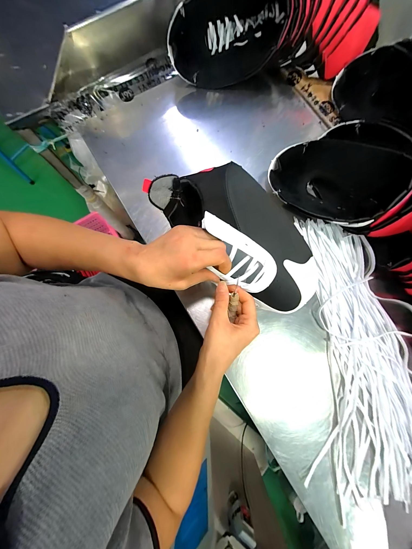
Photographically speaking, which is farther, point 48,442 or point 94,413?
point 94,413

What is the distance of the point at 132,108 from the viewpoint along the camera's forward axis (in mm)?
476

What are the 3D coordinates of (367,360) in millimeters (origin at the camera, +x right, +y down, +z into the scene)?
(285, 152, 355)

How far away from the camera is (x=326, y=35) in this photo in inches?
15.93

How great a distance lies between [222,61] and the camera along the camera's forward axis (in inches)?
18.35

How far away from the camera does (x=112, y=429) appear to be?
175 millimetres

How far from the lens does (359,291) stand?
14.94 inches

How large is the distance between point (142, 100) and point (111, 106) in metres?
0.075

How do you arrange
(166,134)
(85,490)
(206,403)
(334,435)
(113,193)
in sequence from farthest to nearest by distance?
(113,193) → (166,134) → (334,435) → (206,403) → (85,490)

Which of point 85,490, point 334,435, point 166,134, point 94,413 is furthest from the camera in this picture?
point 166,134

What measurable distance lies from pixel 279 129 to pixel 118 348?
0.552 metres

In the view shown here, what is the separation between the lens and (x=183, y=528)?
56.6 cm

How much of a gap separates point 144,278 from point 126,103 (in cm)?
47.9

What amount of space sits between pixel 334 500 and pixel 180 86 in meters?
0.883

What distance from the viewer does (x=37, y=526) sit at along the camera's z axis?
0.419 ft

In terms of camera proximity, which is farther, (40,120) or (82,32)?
(40,120)

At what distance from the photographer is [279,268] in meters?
0.270

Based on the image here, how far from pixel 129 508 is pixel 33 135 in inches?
29.09

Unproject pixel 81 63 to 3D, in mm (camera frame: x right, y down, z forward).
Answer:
(-263, -445, 423)

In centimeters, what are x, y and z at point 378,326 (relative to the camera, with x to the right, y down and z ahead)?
(31.9, 9.6, 37.2)

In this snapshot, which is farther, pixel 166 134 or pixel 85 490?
pixel 166 134

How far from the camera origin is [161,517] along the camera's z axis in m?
0.247

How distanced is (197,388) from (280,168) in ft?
1.416
